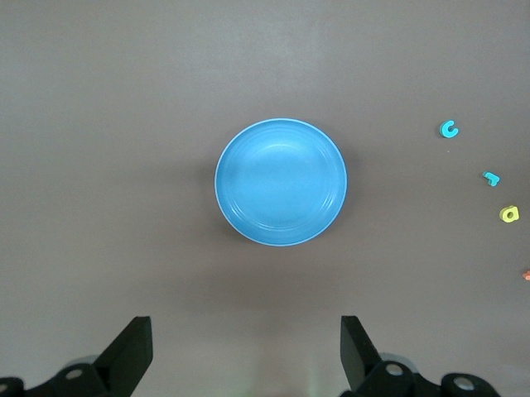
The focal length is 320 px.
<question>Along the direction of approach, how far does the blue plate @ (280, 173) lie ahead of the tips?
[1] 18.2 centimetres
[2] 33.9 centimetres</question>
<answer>[2]</answer>
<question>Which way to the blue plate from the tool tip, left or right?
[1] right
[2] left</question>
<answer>[1]</answer>
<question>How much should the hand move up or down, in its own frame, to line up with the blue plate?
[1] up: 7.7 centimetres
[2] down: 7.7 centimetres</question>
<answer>[1]</answer>
